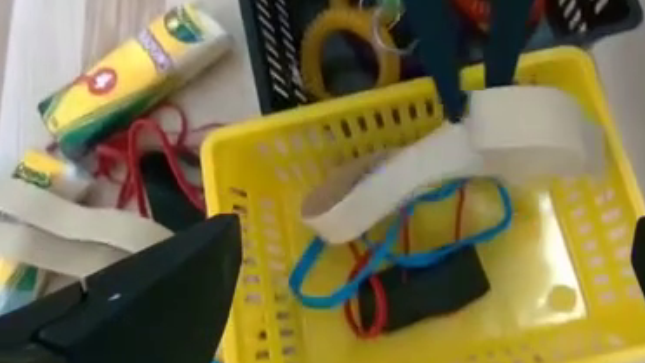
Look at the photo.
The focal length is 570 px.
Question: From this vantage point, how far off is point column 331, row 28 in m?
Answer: 0.268 metres

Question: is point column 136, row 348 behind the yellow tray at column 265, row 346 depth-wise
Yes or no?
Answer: No

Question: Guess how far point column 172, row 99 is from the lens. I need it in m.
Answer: 0.298 metres

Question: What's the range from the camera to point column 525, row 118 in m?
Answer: 0.134 metres

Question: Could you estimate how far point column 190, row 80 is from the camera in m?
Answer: 0.298 metres

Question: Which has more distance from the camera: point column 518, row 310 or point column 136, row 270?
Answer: Point column 518, row 310

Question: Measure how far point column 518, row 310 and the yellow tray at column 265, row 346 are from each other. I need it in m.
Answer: 0.106 metres

